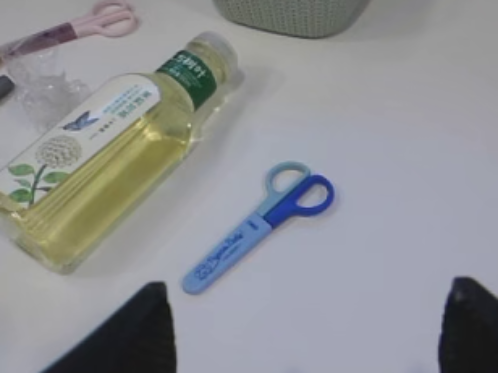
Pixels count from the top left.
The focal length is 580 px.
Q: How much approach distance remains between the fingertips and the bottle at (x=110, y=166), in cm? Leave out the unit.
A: 24.3
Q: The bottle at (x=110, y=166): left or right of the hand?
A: left
